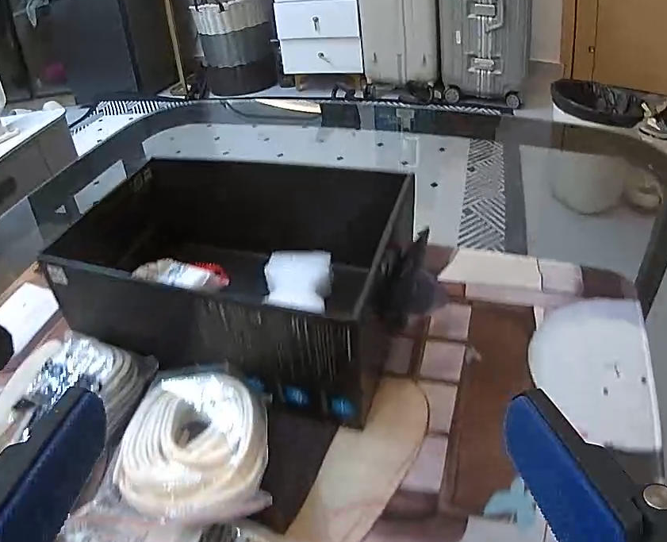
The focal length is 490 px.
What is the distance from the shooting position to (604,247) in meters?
0.33

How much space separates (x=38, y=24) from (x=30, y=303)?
2673 millimetres

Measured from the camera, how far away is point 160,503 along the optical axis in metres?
0.16

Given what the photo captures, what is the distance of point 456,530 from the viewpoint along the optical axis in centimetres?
17.8

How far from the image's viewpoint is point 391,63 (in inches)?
70.07

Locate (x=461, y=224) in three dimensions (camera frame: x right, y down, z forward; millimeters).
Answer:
(99, -35, 364)

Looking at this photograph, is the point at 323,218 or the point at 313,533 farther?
the point at 323,218

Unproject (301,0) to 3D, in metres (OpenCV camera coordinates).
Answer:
(-0.115, -1.069, 1.716)

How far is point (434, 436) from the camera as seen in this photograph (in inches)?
8.50

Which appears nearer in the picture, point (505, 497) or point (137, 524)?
point (137, 524)

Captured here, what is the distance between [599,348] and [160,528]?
0.787ft

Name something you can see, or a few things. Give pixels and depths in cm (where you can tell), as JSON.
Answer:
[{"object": "black box", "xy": [205, 336], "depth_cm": 21.0}, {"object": "white rope coil", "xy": [197, 447]}, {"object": "red-and-white packet", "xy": [181, 274]}]

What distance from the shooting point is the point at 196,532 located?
6.21 inches

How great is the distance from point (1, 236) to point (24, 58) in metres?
2.70

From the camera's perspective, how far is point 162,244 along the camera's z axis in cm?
32.6

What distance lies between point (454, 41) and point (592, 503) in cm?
185.0

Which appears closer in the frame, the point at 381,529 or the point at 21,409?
the point at 381,529

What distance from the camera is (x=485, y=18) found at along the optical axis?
152.7cm
